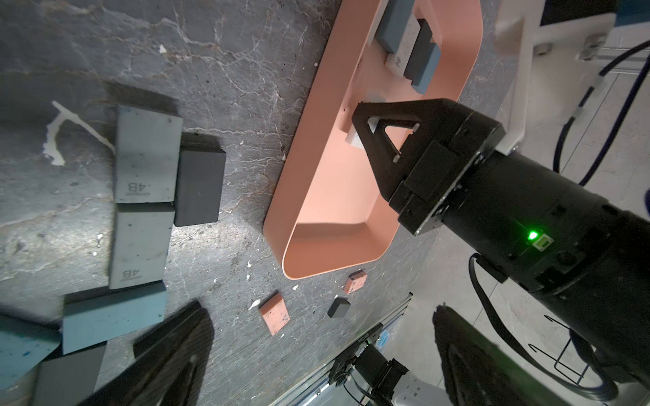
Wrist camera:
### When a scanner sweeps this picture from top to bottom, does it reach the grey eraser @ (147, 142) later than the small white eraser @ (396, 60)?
Yes.

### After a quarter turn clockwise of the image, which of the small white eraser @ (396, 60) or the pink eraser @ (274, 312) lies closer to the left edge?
The pink eraser.

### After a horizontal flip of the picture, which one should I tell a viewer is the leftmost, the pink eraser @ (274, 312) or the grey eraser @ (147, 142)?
The pink eraser.

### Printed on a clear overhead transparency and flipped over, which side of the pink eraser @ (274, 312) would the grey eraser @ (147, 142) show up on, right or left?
Right.

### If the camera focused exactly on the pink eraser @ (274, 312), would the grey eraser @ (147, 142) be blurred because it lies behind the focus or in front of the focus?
In front of the focus.

